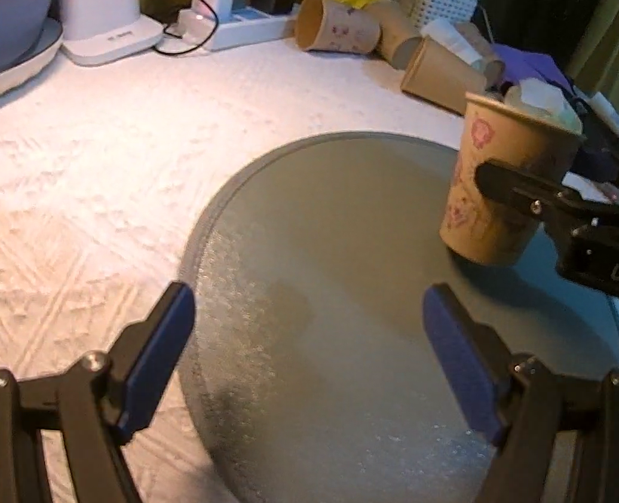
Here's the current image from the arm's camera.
### Depth comparison between the spot at column 121, row 355 and the spot at column 26, row 100: which is farther? Reply in plain English.
The spot at column 26, row 100 lies farther out.

### Is the cup at column 487, row 225 located more distant from the camera compared to the spot at column 162, row 103?
No.

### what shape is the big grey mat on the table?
round, like a disc

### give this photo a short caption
gripper holding a paper cup above a table

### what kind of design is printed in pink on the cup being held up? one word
floral

### Which is the more distant of the spot at column 462, row 192 and the spot at column 217, row 334? Reply in plain English.
The spot at column 462, row 192 is deeper.

